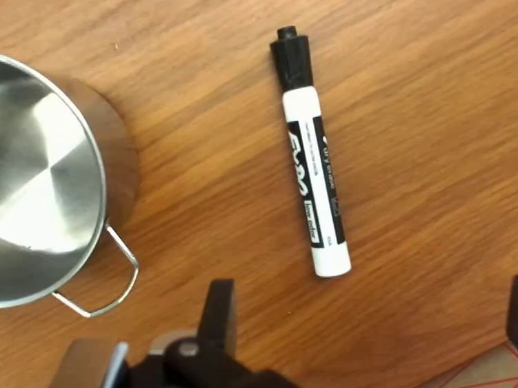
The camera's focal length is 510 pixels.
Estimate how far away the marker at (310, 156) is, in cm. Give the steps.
Physical span ≈ 12.3 cm
Edges: (286, 26), (333, 276)
Apparent span = √((333 - 286)² + (276 - 26)²) = 254 px
Depth = focal length · physical span / apparent span = 510 · 12.3 / 254 = 24.7 cm
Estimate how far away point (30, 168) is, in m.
0.251
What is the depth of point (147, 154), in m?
0.254
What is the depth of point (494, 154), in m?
0.265
